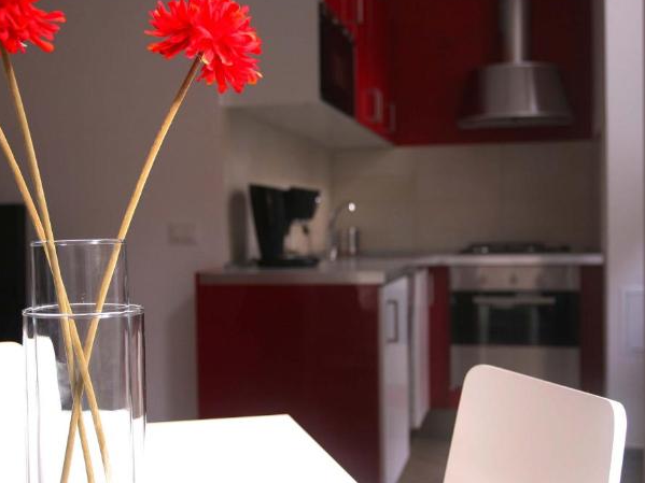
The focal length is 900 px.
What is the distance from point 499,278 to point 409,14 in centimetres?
167

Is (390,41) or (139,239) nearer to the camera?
(139,239)

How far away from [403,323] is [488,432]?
2.26 metres

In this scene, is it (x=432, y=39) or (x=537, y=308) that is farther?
(x=432, y=39)

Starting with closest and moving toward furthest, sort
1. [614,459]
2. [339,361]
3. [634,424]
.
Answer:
[614,459], [339,361], [634,424]

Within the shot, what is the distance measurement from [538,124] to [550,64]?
320mm

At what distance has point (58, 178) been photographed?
3395 mm

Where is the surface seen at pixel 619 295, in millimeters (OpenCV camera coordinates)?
(1257, 228, 3869)

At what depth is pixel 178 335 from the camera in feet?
10.7

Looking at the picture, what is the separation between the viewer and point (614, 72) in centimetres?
382

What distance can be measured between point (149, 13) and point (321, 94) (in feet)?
2.33

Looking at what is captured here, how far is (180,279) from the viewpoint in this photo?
328 centimetres

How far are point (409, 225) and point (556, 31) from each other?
4.24 ft

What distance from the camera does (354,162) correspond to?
5.13 m

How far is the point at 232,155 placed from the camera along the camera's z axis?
3364 mm

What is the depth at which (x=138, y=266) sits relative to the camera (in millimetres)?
3309

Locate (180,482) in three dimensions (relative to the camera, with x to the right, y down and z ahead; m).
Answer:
(-0.18, 0.31, 1.15)

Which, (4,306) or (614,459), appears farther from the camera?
(4,306)

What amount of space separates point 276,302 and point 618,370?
5.46 ft

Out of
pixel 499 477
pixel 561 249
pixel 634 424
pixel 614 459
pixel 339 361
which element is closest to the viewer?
pixel 614 459

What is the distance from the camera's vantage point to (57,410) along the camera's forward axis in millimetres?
785

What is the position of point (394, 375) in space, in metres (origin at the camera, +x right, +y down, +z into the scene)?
(0.26, 0.49, 3.28)

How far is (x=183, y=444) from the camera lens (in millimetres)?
1344
